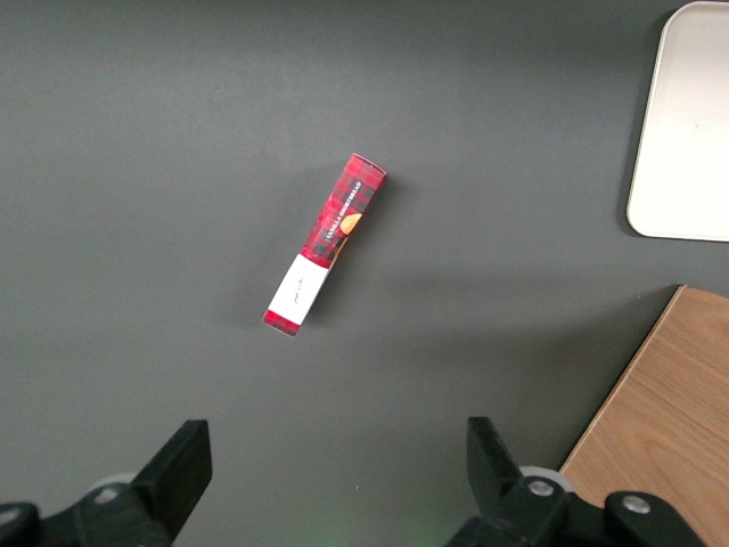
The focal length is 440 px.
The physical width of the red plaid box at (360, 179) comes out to 1.5 in.
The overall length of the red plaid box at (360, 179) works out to 8.3 in.
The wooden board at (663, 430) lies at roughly 19.8 in from the camera.
